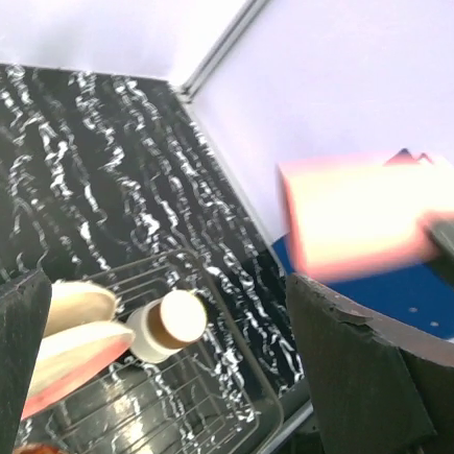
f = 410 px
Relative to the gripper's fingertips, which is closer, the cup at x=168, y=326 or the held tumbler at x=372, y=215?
the held tumbler
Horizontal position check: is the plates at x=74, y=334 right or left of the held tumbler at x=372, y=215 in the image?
left
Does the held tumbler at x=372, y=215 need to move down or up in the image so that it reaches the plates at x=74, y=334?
down
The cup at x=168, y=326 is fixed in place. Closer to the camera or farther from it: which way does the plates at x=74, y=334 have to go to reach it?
farther
